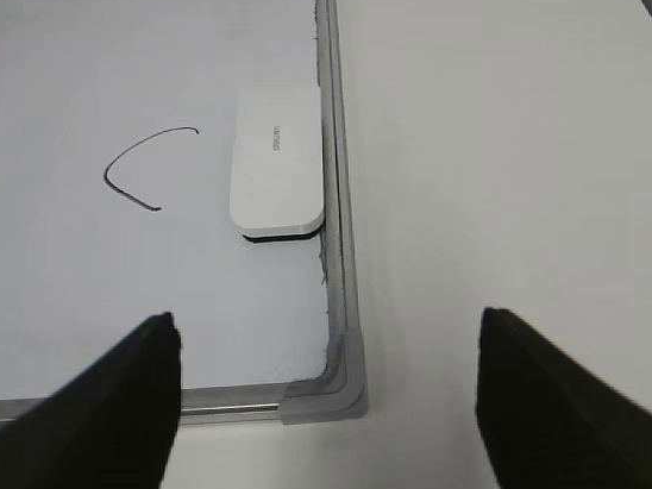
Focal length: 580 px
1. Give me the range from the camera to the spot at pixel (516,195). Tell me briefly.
Roughly 0.40 m from the viewpoint.
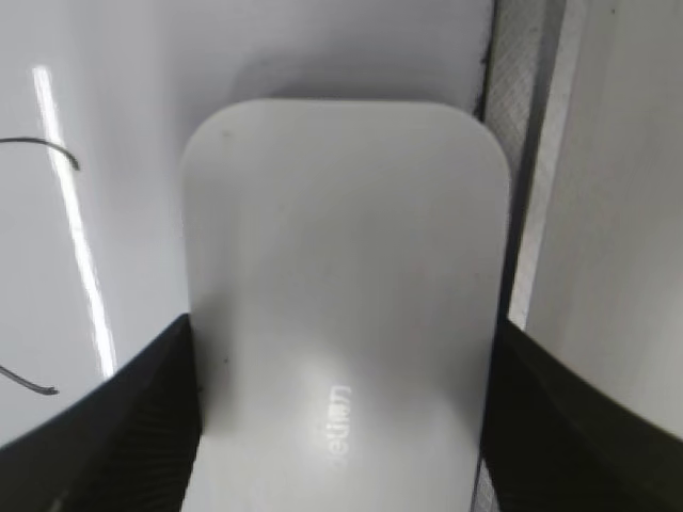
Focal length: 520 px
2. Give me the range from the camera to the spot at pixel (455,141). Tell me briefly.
Roughly 0.09 m from the viewpoint.
